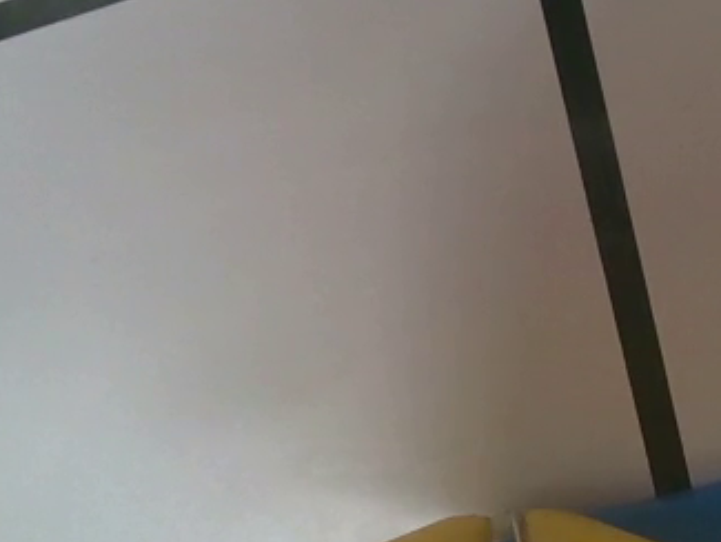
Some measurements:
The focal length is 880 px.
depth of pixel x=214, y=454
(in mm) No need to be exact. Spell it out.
One hundred twelve millimetres.
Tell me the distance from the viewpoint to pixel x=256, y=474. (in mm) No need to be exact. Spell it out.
One hundred eleven millimetres.
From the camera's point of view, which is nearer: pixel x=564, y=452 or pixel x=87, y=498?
Pixel x=564, y=452.
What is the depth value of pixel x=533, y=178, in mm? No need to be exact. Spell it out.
Eighty-seven millimetres.
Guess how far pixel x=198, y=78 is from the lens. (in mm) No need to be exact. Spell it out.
Ninety-eight millimetres.
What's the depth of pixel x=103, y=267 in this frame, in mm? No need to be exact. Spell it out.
One hundred eleven millimetres.
